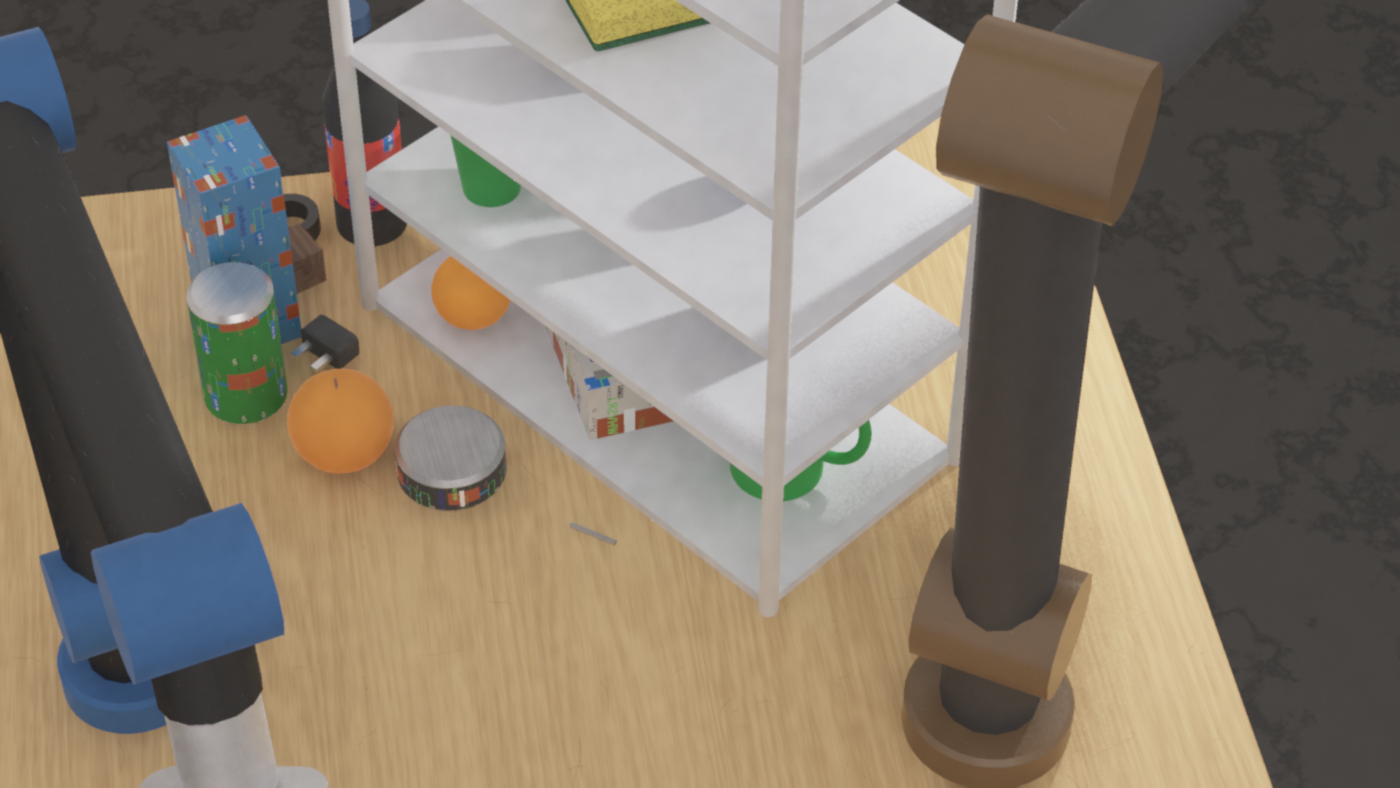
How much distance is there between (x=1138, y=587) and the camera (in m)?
2.17

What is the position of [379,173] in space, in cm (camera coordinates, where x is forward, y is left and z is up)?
(226.6, 25.2, 17.3)

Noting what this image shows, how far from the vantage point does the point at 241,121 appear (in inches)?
87.97

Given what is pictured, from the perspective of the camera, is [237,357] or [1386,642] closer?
[237,357]

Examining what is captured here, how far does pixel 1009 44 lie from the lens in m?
1.58

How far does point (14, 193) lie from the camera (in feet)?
5.72

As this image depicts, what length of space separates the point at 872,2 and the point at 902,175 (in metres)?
0.29

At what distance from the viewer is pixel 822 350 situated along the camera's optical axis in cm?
214.0

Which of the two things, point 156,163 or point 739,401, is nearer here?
point 739,401

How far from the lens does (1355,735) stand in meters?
3.19

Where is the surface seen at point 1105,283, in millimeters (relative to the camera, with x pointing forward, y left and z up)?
(3662, -514, 140)

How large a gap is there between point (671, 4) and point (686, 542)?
441 mm

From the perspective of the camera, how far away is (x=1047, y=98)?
5.114 ft

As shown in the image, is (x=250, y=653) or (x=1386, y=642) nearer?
(x=250, y=653)

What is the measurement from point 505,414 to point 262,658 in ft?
0.97

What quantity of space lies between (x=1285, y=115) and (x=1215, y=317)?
40.6cm

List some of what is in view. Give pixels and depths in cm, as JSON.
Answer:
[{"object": "plug", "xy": [327, 343], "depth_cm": 230.1}, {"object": "box", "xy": [235, 209], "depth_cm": 220.8}]

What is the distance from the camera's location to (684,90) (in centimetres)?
194.0
